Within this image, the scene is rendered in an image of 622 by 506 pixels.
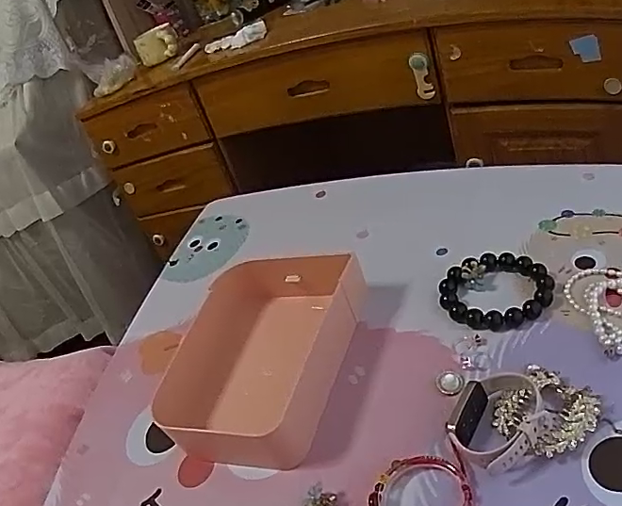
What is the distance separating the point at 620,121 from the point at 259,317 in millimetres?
753

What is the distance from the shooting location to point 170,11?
4.887 feet

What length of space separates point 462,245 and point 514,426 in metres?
0.210

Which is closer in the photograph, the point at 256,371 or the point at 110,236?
the point at 256,371

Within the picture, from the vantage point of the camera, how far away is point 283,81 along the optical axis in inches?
43.66

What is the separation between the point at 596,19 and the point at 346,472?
0.821 meters

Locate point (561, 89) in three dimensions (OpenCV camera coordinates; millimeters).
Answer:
(407, -309, 920)

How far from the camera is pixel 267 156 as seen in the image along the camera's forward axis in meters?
1.372

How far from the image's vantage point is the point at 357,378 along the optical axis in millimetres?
436

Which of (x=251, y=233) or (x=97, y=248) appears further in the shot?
(x=97, y=248)

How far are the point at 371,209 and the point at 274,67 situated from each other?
59.7 cm

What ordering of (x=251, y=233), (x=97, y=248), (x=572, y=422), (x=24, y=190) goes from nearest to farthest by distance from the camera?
(x=572, y=422) → (x=251, y=233) → (x=24, y=190) → (x=97, y=248)

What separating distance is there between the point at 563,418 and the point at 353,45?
84.5 centimetres

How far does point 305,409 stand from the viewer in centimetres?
39.6

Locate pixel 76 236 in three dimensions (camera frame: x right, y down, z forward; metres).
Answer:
(-0.620, -0.079, 1.451)

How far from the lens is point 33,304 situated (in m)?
1.716

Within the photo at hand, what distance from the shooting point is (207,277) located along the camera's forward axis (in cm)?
62.5

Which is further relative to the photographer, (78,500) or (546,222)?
(546,222)

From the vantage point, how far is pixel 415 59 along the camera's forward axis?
0.991 m

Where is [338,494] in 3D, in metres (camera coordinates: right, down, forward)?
(0.015, 0.159, 0.361)

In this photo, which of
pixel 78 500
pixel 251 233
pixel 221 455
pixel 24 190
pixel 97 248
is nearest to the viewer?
pixel 221 455

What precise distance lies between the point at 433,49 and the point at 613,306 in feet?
2.275

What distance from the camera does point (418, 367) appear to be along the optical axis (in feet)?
1.384
